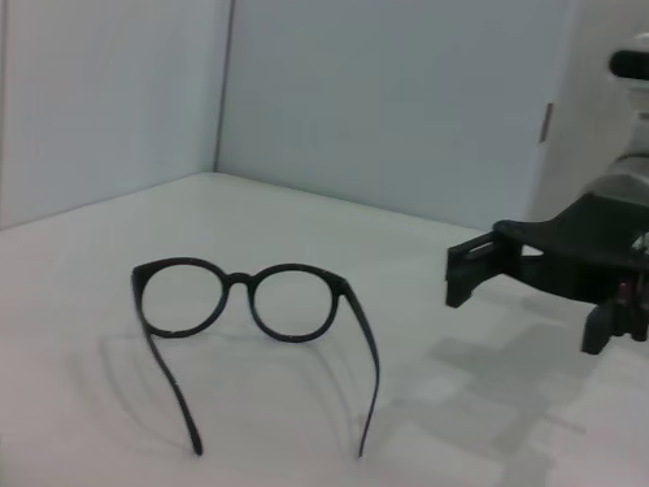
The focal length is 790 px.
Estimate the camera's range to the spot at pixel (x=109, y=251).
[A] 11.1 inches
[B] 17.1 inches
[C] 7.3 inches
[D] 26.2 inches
D
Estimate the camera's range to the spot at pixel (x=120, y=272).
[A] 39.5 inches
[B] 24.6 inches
B
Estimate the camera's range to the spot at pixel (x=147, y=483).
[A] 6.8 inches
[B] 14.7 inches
B
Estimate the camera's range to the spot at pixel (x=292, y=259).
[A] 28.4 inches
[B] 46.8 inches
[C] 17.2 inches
A
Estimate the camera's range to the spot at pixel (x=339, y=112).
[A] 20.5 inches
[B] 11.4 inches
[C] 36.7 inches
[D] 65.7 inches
C
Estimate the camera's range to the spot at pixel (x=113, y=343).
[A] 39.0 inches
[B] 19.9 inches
B
